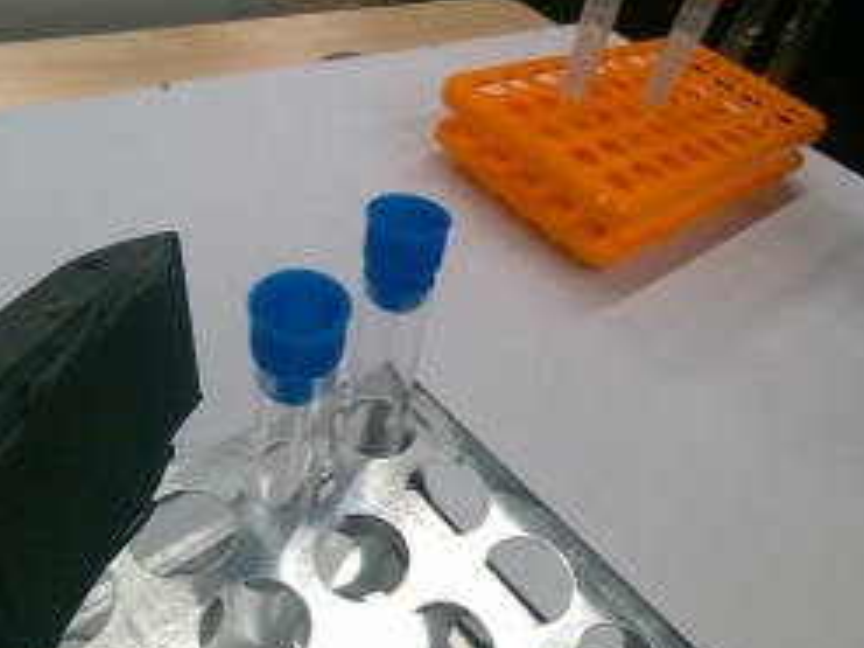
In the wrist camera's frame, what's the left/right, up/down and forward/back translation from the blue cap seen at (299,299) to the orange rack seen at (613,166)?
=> 0.092m right; 0.046m up; 0.235m forward
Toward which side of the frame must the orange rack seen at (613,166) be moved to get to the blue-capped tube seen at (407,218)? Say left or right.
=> left
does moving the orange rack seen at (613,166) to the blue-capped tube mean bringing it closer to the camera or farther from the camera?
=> closer
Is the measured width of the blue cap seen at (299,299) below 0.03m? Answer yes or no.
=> yes
